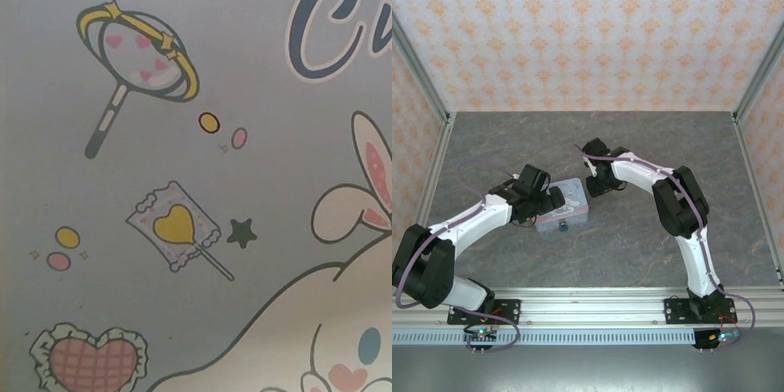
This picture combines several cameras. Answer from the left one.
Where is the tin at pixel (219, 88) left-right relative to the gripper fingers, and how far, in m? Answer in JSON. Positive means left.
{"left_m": 0.005}
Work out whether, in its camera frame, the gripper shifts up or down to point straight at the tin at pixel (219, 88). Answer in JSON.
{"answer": "up"}
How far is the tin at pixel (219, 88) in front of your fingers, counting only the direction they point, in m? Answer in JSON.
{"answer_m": 0.017}
